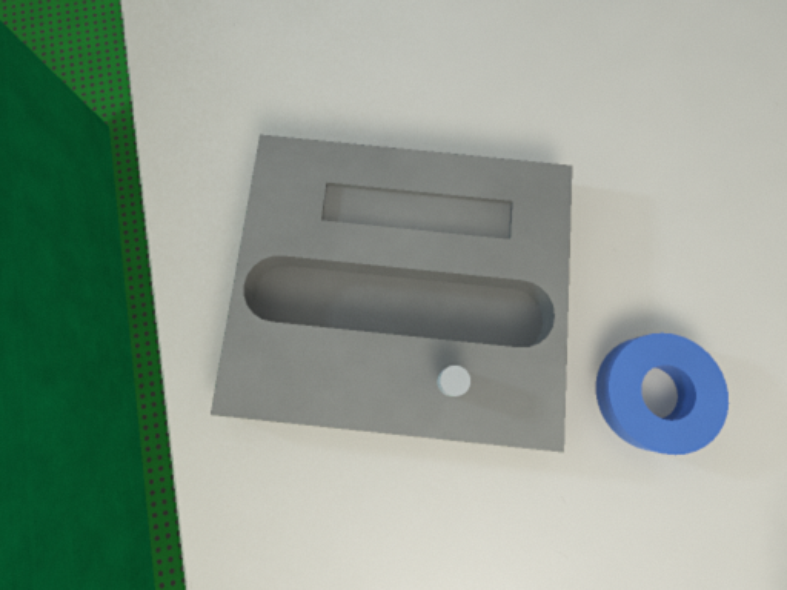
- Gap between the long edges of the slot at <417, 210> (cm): 2.5
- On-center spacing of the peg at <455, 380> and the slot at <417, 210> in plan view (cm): 10.6
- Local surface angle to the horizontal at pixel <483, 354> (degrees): 0
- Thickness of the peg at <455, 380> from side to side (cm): 1.6
